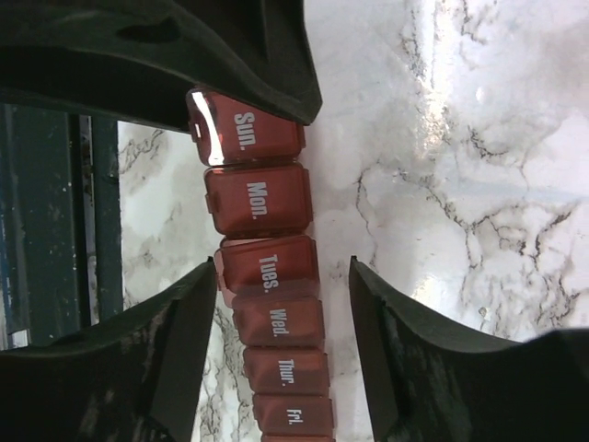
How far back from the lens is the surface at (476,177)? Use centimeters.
Approximately 17.6 cm.
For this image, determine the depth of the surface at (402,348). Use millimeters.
Approximately 75 mm.
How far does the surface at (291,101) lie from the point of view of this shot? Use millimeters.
Approximately 104 mm.
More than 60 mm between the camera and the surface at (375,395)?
Yes.
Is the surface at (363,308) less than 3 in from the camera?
No.
